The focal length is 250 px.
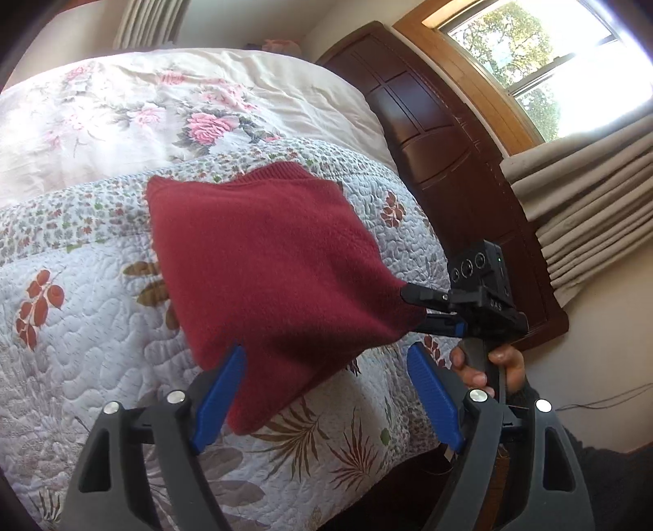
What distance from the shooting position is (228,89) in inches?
22.29

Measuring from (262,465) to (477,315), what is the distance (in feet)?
0.81

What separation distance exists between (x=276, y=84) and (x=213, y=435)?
0.97 metres

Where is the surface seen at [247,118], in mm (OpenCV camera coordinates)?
(-220, -438, 563)

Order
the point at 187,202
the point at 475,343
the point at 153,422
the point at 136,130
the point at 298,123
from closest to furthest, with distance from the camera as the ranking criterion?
the point at 153,422 → the point at 187,202 → the point at 475,343 → the point at 136,130 → the point at 298,123

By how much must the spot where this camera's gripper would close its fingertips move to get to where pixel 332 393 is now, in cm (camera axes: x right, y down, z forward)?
(0.6, 9.6, 13.3)

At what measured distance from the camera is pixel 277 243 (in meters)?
0.22

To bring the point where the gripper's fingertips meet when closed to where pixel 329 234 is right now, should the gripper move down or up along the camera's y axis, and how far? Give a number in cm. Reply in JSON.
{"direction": "up", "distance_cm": 7.8}

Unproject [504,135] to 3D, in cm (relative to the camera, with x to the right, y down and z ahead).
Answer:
(73.1, -58.6, 71.1)

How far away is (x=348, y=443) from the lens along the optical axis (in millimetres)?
252

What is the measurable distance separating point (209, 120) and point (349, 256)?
22.90 inches

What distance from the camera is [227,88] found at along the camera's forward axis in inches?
22.20

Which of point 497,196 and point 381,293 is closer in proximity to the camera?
point 381,293

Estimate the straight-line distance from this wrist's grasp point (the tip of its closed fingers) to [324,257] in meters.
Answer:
0.12

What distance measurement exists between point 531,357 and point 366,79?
1.50 metres

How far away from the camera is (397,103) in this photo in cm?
89.6

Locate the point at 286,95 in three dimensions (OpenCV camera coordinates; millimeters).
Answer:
(-137, -617, 675)

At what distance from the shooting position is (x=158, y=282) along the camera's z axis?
0.20 m

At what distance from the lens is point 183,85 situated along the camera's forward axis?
49.7 cm

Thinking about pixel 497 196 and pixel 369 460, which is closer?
pixel 369 460

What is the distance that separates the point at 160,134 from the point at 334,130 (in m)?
0.54

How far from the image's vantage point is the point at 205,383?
0.08m

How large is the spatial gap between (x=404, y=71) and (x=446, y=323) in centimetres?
119.4

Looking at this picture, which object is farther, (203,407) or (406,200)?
(406,200)

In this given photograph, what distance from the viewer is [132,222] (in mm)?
247

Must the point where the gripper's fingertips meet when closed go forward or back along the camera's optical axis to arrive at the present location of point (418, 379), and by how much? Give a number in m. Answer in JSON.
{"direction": "back", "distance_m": 0.029}

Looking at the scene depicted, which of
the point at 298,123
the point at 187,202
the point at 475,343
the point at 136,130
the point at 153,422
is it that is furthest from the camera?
the point at 298,123
